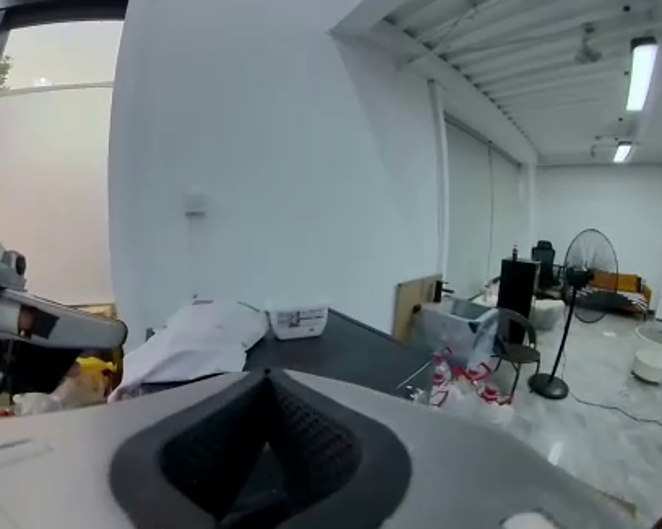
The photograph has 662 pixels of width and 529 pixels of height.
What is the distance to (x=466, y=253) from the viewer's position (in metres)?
2.833

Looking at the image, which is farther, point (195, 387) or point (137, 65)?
point (137, 65)

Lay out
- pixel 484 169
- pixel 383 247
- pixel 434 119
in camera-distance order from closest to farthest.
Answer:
pixel 383 247, pixel 434 119, pixel 484 169

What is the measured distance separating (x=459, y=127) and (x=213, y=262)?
9.919ft

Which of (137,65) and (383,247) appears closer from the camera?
(137,65)

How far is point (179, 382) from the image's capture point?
0.369 m

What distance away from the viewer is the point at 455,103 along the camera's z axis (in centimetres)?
225.2

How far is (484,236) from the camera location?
3.142 meters

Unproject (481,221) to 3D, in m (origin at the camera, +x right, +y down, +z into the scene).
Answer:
(1.930, -0.515, 3.031)

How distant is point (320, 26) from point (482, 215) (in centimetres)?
285.4

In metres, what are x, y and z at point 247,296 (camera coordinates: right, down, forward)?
(-0.389, 0.154, 1.109)

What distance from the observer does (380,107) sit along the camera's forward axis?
1513 mm

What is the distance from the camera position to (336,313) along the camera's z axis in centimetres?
79.4

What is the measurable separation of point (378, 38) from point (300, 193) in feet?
4.434

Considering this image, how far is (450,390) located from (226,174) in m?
1.457

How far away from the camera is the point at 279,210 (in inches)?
45.29

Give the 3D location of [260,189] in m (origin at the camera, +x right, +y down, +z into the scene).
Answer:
(-0.319, -0.354, 1.076)

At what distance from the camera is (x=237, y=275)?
1.065 m

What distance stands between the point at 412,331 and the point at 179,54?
228.9 centimetres

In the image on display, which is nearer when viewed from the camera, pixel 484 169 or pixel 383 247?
pixel 383 247

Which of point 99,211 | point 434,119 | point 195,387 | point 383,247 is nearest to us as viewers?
point 195,387

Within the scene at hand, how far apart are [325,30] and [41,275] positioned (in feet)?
7.182

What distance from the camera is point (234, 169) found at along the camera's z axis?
3.244 feet
